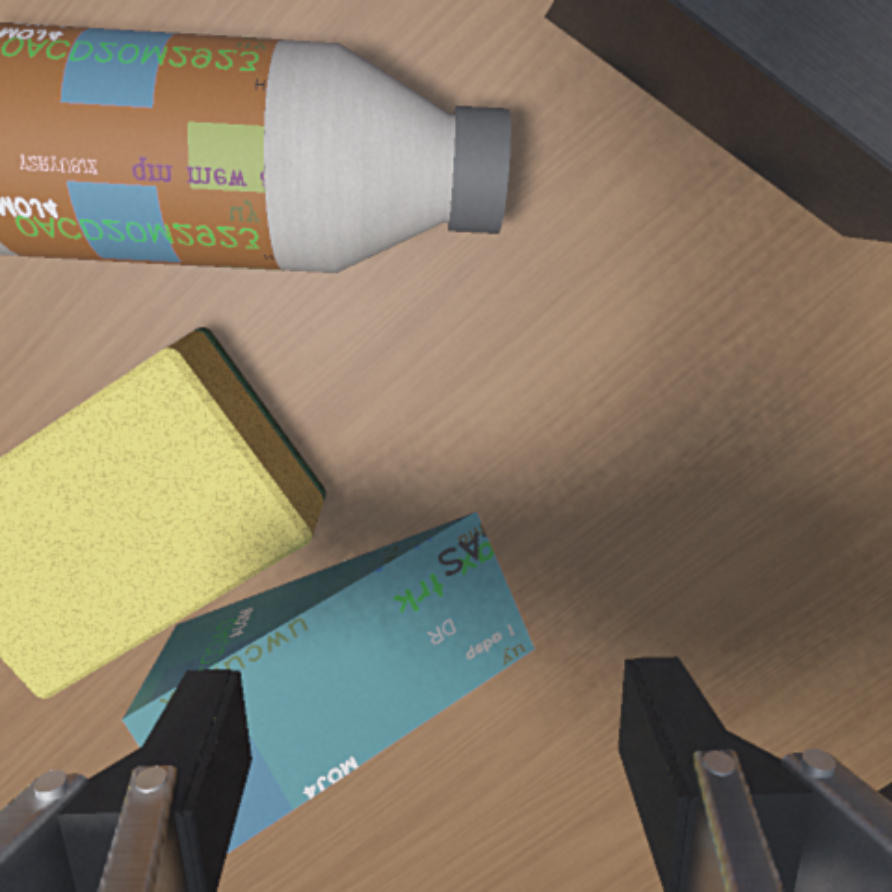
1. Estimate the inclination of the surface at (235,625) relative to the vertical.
0 degrees.
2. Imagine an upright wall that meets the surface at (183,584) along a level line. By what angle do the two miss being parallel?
90 degrees.
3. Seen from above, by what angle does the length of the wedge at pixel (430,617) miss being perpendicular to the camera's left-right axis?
72 degrees.
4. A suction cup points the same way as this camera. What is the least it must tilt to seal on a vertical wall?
72 degrees.
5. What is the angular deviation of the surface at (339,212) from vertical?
53 degrees.
